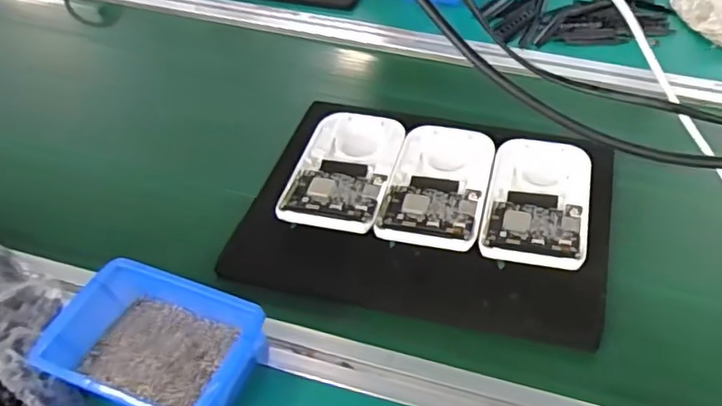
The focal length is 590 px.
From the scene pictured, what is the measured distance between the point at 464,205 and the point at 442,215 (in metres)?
0.024

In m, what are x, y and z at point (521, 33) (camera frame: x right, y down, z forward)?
(0.213, -0.224, 0.762)

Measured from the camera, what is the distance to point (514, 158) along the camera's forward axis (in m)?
0.599

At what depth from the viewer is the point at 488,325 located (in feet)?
1.690

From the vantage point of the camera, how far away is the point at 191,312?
0.536 metres

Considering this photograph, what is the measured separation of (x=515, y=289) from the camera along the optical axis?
512 mm

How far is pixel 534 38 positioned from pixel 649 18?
0.176 m

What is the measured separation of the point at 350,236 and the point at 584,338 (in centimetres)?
22.9

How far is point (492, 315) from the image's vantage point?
515mm

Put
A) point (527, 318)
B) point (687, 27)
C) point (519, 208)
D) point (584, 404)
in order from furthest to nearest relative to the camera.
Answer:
point (687, 27) > point (519, 208) > point (527, 318) > point (584, 404)

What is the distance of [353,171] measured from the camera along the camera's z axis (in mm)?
618

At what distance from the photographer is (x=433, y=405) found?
0.480 meters

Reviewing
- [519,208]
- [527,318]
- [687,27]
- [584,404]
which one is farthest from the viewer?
[687,27]

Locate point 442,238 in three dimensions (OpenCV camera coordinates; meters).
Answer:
(0.077, 0.033, 0.539)

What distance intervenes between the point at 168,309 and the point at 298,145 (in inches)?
8.27

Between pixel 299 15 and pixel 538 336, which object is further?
pixel 299 15

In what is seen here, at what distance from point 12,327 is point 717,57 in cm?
80.3

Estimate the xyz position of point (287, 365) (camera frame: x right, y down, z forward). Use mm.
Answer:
(-57, 134, 504)

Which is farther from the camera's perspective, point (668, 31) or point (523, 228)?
point (668, 31)

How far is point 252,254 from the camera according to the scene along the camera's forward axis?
0.570 meters

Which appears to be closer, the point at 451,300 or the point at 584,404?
the point at 584,404

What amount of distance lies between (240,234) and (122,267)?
0.101 m

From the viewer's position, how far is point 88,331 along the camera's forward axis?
509mm
